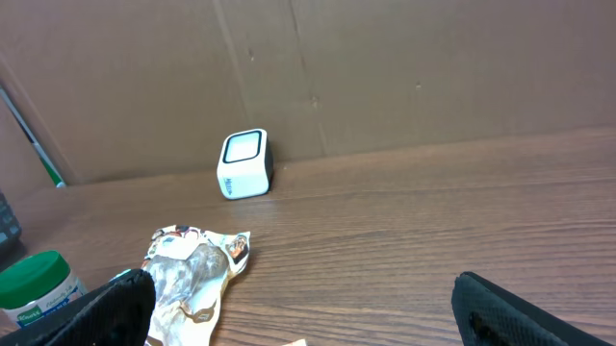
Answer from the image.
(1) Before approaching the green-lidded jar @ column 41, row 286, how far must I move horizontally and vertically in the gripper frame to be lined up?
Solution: left by 28.1 centimeters, down by 17.7 centimeters
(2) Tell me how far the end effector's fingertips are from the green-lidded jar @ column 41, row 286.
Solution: ~37.5 centimeters
